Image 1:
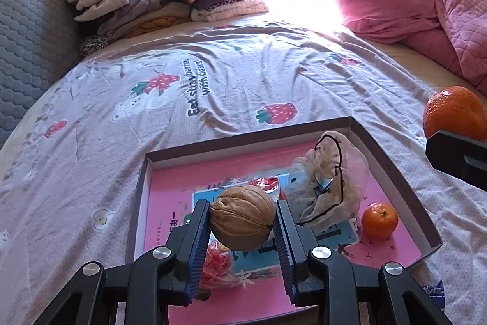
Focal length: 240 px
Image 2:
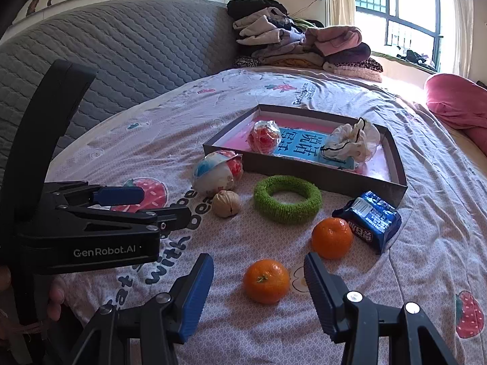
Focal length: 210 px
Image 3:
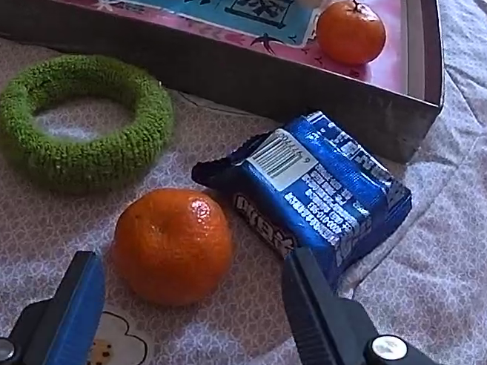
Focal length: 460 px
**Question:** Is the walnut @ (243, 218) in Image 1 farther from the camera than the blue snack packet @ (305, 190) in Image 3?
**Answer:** no

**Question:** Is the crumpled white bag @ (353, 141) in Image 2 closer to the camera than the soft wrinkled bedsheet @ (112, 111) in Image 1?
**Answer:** yes

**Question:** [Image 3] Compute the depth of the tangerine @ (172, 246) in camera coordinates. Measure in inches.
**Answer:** 5 inches

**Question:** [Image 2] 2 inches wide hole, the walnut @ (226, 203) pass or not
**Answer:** yes

